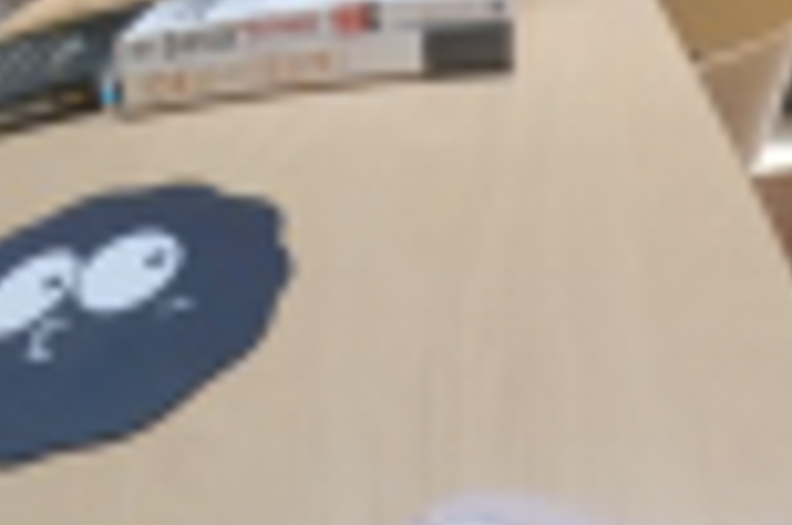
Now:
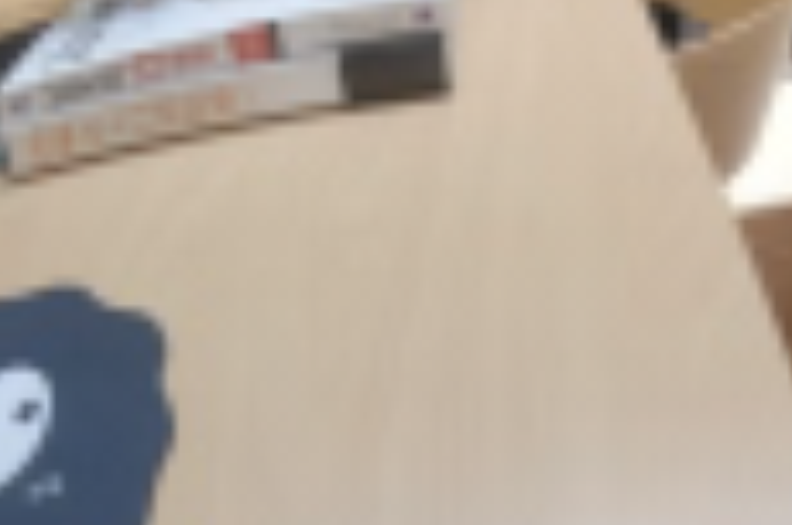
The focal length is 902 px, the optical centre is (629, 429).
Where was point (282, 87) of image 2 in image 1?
[373, 55]
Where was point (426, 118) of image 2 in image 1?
[493, 87]
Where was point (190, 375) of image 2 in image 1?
[304, 237]
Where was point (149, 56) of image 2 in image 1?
[261, 21]
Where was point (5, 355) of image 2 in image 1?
[131, 223]
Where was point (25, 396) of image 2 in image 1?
[155, 249]
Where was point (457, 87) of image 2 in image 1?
[518, 67]
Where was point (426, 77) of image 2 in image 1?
[494, 57]
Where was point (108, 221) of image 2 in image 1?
[220, 144]
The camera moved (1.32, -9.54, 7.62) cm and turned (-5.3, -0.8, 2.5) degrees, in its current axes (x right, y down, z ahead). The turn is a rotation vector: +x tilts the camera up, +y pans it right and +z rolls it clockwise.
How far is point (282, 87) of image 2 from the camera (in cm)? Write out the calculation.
Same point in image 1: (373, 55)
Lens distortion: too large to triangulate
Estimated depth ≈ 40.4 cm
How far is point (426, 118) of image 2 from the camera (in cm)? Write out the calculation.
Same point in image 1: (493, 87)
Lens distortion: too large to triangulate
Estimated depth ≈ 40.8 cm
